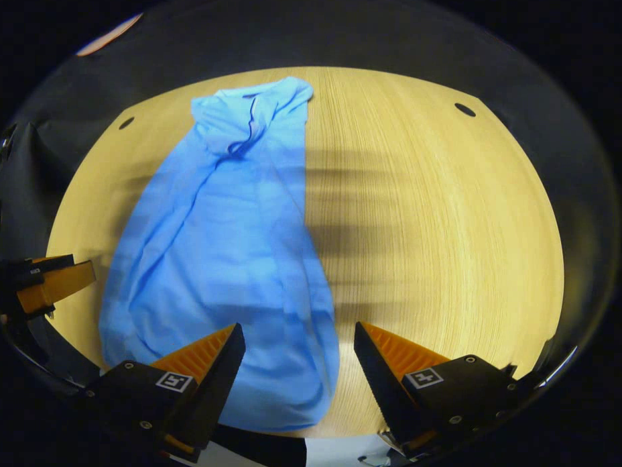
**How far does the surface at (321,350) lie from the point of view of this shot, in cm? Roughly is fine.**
16 centimetres

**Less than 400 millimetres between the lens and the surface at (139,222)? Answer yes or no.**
Yes

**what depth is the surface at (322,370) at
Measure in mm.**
148 millimetres

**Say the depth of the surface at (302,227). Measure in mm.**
203 millimetres

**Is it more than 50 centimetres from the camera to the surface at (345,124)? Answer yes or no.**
No

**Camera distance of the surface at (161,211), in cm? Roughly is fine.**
20 centimetres

